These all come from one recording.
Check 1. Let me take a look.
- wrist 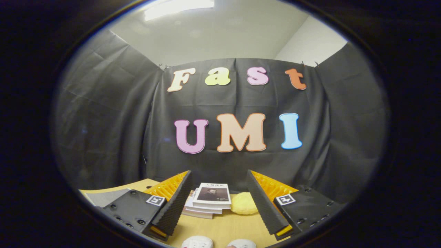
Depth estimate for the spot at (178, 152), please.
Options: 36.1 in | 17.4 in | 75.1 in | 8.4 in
36.1 in
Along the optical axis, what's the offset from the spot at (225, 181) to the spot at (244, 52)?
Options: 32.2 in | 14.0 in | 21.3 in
32.2 in
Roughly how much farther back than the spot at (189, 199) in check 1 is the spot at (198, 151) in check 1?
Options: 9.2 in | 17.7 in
17.7 in
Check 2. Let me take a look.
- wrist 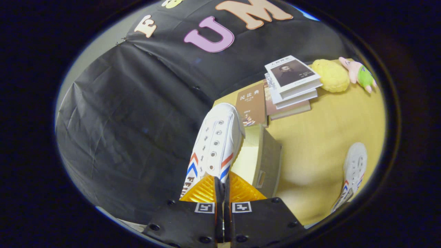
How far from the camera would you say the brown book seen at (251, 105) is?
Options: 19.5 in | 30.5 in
19.5 in
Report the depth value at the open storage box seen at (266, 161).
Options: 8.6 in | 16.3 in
8.6 in
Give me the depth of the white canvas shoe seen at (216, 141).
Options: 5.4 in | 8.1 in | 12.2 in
5.4 in
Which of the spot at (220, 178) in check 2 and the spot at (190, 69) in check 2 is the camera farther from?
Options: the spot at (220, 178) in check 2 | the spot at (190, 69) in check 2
the spot at (190, 69) in check 2
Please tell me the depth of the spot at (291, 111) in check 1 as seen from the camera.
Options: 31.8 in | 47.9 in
31.8 in
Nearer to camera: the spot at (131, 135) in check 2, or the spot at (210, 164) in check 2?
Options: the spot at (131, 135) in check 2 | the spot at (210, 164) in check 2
the spot at (210, 164) in check 2
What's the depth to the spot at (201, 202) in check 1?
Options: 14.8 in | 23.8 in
14.8 in
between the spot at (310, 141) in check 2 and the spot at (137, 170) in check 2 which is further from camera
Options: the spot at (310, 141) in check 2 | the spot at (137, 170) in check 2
the spot at (137, 170) in check 2
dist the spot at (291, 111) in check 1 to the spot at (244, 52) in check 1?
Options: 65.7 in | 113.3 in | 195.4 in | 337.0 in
65.7 in
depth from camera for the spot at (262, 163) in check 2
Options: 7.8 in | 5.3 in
7.8 in
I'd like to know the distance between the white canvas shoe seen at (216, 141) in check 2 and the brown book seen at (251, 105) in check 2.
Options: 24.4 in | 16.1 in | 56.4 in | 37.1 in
16.1 in
